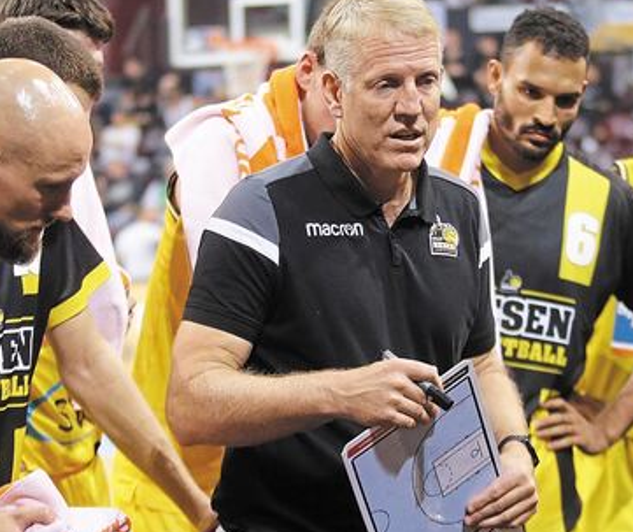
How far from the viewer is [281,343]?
3344 millimetres

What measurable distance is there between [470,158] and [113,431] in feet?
4.56

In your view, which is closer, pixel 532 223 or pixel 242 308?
pixel 242 308

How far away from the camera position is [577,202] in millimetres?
5512

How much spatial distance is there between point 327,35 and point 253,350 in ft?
2.29

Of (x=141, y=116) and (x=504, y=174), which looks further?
(x=141, y=116)

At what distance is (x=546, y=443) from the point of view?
5535 mm

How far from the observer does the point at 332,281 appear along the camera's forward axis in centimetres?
333

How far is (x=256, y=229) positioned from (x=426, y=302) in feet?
1.23

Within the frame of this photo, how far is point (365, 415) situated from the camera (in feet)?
10.2

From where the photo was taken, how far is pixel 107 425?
4185 mm

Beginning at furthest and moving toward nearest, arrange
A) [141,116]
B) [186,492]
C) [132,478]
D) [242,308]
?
[141,116] > [132,478] > [186,492] > [242,308]

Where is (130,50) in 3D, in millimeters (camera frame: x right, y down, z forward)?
(-2233, -2591, 21102)

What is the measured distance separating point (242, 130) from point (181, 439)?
136cm

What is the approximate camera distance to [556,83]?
216 inches

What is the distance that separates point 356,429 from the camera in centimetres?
335

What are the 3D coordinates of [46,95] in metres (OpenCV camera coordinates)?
(-0.52, -0.32, 3.36)

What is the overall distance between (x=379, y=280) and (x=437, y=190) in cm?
30

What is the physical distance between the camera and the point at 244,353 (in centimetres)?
329

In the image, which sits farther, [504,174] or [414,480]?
[504,174]

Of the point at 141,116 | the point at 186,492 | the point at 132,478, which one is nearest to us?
the point at 186,492

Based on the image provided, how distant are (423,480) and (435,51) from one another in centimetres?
84

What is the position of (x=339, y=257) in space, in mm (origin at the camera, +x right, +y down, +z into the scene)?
(44, -17, 3353)
